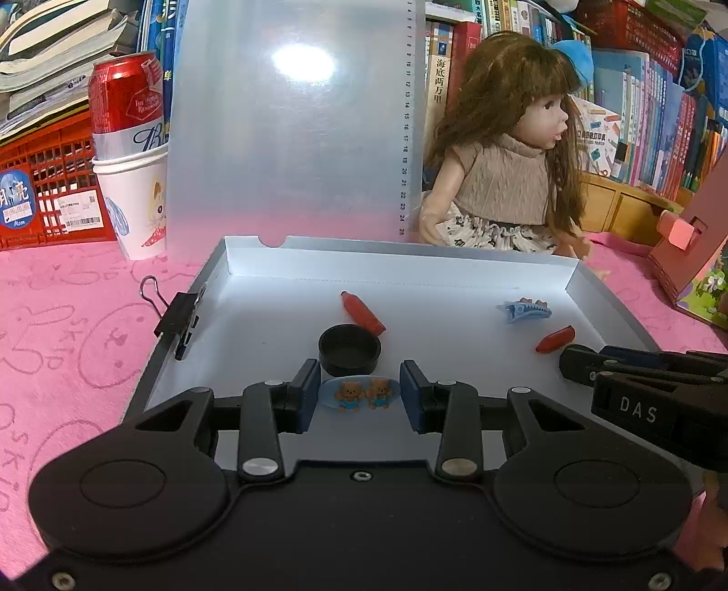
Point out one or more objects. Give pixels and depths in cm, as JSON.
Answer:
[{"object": "upright translucent clipboard", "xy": [291, 137], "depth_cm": 26.1}, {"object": "shallow white tray", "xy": [410, 277], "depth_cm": 24.9}, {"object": "red can", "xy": [127, 95], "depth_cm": 17.7}, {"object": "black cap", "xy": [349, 349], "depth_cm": 18.2}, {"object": "black binder clip", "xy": [178, 314], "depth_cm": 15.7}]

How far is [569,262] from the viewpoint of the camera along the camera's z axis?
258 mm

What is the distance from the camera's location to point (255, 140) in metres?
0.256

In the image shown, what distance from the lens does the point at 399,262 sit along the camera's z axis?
247 millimetres

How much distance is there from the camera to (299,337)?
0.195m

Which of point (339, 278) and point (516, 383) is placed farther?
point (339, 278)

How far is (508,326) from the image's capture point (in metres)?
0.223

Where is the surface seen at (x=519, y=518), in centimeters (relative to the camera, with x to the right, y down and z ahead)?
(2.6, 3.8, 4.2)

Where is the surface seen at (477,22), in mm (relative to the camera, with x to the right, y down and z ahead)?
(126, -290, 273)

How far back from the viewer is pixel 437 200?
289 millimetres

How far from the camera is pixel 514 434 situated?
0.075m

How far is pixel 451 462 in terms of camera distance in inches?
2.38

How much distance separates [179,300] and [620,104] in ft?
1.849

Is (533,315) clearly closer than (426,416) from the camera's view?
No

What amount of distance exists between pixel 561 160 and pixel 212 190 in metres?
0.323

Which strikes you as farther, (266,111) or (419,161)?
(419,161)

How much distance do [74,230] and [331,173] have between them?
0.970 feet

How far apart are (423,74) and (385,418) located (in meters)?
0.275
